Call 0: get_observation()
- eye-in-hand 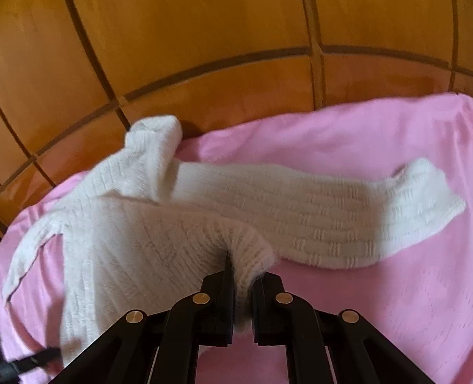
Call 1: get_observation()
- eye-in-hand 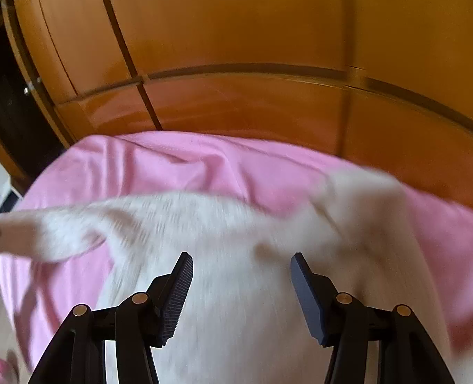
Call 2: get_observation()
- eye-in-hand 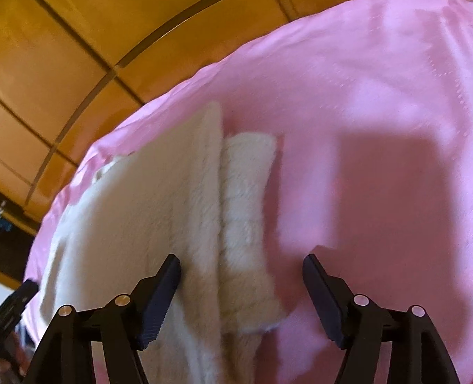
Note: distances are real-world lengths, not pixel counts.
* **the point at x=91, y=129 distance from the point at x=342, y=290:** 65.9 cm
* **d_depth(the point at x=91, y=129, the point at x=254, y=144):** 33.9 cm
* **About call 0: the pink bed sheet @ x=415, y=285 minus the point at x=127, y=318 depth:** 10.2 cm
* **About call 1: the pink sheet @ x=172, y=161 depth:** 36.7 cm
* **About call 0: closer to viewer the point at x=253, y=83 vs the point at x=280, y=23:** The point at x=280, y=23
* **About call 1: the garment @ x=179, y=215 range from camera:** 27.1 cm
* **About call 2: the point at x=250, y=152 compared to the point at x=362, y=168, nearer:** The point at x=362, y=168
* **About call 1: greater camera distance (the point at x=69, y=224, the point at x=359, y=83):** The point at x=69, y=224
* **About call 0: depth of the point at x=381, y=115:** 30.3 cm
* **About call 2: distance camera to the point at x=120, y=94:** 42.4 cm
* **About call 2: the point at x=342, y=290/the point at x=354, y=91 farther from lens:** The point at x=354, y=91
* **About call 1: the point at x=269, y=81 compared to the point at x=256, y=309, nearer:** The point at x=256, y=309
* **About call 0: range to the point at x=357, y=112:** 32.1 cm
